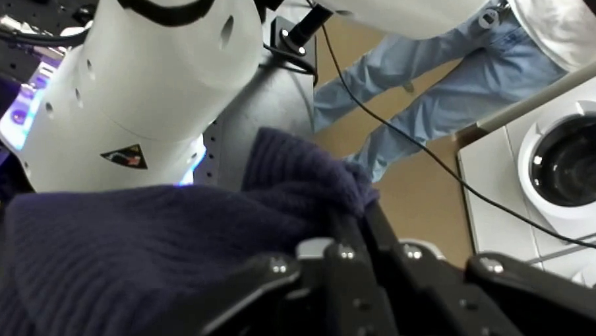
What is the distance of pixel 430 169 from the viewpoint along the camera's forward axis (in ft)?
7.77

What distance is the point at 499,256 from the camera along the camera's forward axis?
0.13 m

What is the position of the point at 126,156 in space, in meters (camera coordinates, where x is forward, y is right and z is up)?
(0.362, -0.131, 0.009)

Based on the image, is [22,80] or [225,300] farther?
[22,80]

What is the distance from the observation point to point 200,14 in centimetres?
27.8

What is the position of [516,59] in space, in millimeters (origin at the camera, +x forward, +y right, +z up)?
(1371, 589, 294)

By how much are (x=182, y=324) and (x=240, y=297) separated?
1.5 cm

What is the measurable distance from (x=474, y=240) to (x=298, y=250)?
91.38 inches

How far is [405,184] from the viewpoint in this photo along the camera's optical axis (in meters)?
2.20

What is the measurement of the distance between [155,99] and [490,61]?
4.289 feet

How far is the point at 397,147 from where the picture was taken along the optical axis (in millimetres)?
1725

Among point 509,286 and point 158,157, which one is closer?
point 509,286

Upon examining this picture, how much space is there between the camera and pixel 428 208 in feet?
7.28

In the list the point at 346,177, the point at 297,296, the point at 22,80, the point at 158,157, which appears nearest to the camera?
the point at 297,296

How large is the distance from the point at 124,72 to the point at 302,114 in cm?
45.4

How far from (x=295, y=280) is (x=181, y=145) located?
27.0cm

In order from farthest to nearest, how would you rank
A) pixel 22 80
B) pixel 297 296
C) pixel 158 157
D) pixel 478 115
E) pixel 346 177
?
pixel 478 115 > pixel 22 80 > pixel 158 157 > pixel 346 177 > pixel 297 296

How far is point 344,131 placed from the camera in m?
2.07

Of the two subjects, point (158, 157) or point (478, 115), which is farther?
point (478, 115)

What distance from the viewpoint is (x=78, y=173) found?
38.2 cm

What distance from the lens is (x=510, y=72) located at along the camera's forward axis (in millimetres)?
1400

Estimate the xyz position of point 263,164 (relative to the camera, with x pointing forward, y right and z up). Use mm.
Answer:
(174, -13, 1)

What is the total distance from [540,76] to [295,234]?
4.651 feet
